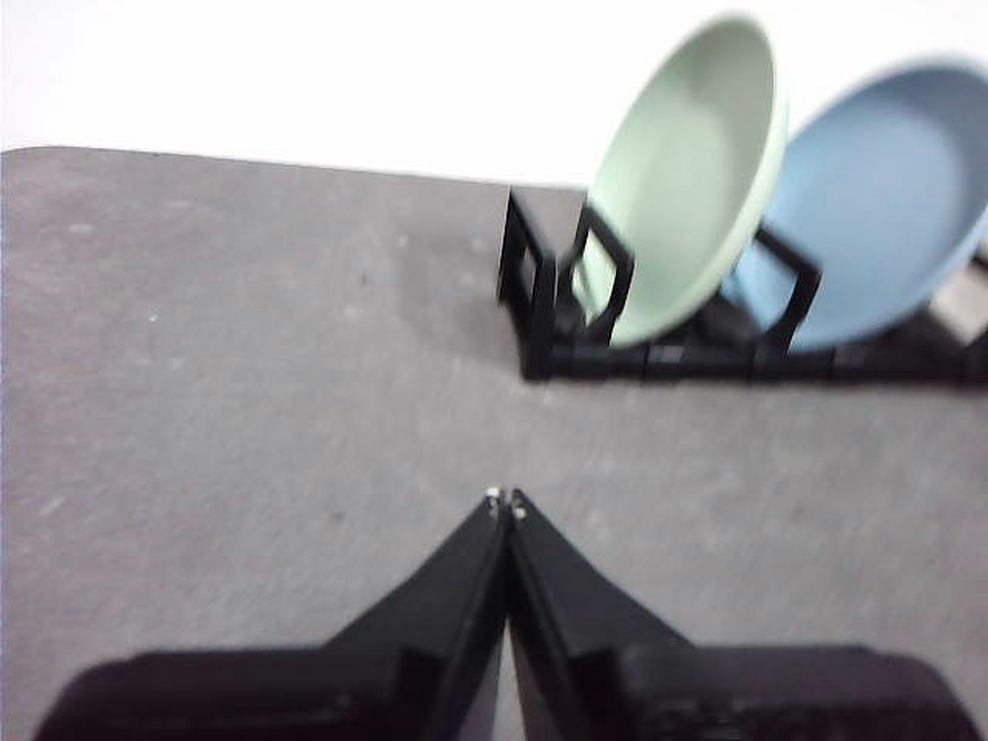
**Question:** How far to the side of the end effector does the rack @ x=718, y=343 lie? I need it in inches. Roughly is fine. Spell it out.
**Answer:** right: five inches

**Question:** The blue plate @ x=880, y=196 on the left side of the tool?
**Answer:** no

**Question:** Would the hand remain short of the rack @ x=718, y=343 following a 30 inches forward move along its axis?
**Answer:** no

